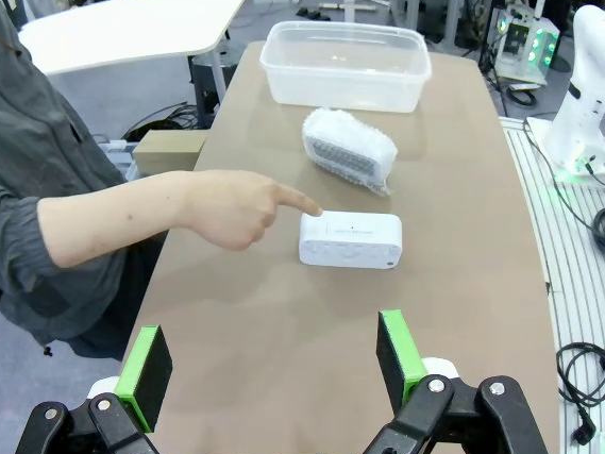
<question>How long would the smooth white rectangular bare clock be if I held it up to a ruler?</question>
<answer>0.131 m</answer>
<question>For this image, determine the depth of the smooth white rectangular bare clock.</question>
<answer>0.479 m</answer>
